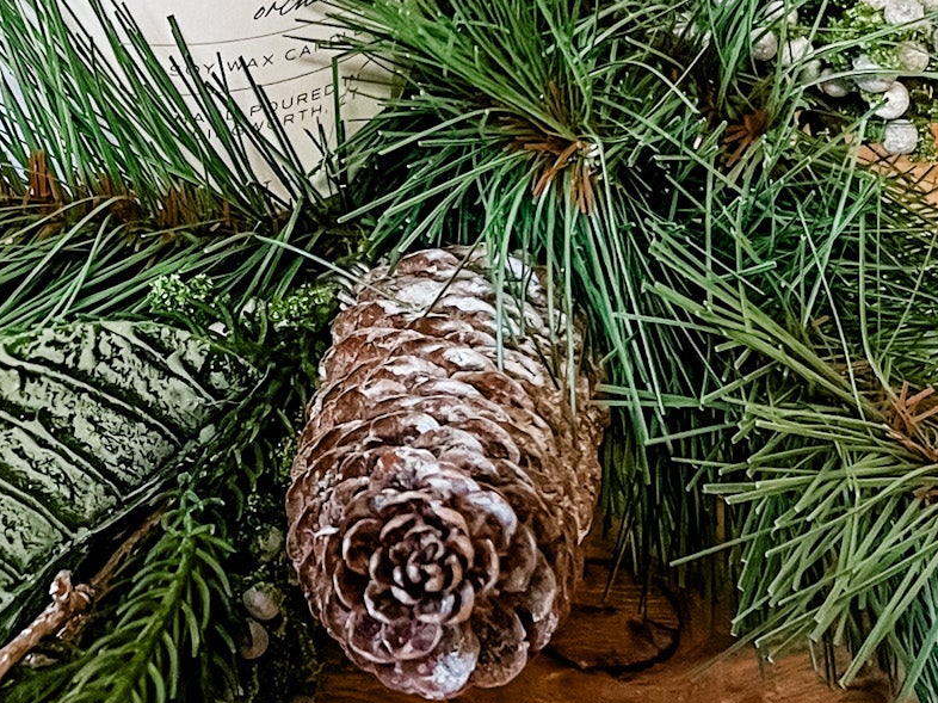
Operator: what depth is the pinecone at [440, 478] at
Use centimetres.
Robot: about 48.8 cm
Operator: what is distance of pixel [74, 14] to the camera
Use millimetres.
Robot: about 540 mm
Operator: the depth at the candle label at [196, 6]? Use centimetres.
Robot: about 53.9 cm
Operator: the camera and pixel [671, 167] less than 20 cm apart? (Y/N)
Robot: N
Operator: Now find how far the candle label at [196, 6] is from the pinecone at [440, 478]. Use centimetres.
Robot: about 9.6 cm
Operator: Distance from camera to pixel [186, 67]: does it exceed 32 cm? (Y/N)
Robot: Y
